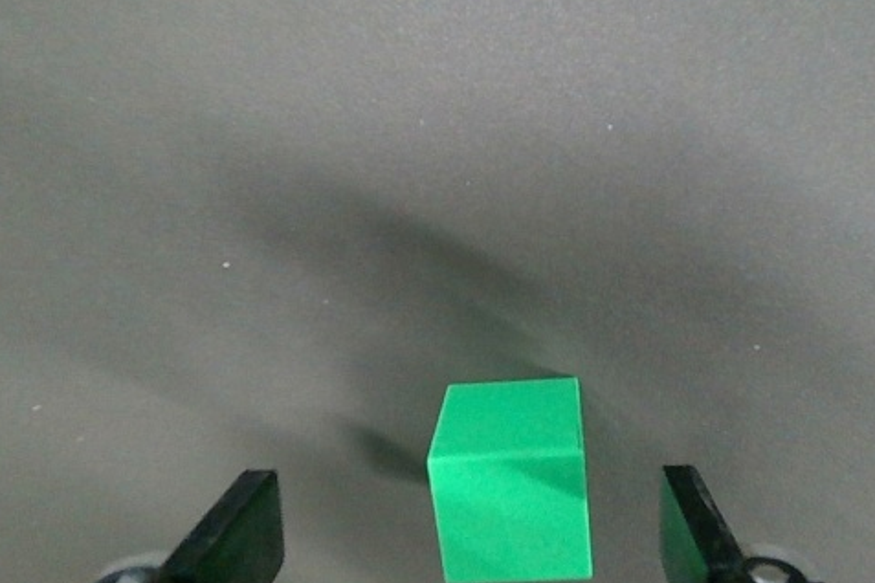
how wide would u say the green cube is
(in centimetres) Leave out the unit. 3.5
